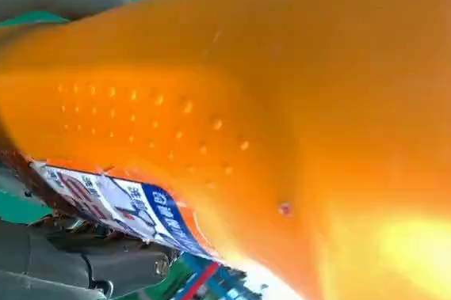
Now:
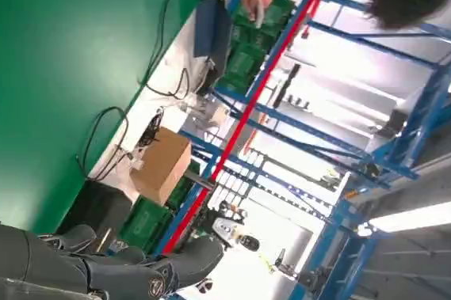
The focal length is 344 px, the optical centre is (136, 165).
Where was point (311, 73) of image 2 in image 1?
out of view
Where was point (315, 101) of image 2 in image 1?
out of view
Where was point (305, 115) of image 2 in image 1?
out of view
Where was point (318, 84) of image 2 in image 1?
out of view
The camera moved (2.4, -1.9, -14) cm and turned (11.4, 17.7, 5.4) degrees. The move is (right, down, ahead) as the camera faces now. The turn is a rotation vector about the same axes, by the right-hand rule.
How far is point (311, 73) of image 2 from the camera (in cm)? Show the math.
Same point in image 1: out of view, so can't triangulate
Depth ≈ 469.7 cm
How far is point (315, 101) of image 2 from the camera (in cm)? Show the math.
Same point in image 1: out of view, so can't triangulate
Depth ≈ 470.8 cm
